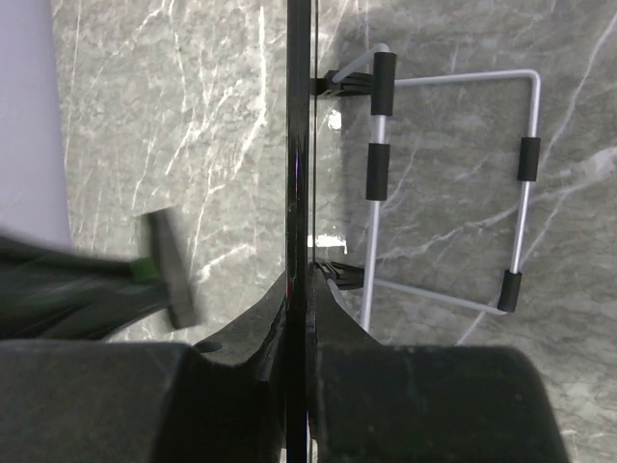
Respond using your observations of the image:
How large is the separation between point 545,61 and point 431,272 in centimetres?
15.2

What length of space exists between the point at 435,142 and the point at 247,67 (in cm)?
19.9

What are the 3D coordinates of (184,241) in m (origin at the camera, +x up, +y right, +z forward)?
(-0.015, -0.162, 0.465)

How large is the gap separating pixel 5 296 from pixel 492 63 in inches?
11.38

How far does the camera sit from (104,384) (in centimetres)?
3.2

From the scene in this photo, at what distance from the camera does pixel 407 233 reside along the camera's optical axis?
11.30 inches

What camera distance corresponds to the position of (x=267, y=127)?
1.162 ft

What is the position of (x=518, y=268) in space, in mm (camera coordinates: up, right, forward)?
(-25, 131, 244)

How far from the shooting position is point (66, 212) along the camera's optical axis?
2.249 feet

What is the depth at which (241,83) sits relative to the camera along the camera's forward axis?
1.199 feet

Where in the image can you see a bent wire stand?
(525,159)

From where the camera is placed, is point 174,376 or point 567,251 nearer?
point 174,376

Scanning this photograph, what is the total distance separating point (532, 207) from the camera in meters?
0.234

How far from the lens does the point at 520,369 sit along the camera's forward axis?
1.28 inches

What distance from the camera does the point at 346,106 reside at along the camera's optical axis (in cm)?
30.1

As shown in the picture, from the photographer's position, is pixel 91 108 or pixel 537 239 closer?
pixel 537 239

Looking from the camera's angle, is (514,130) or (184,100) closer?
(514,130)

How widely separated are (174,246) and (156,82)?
33.9cm
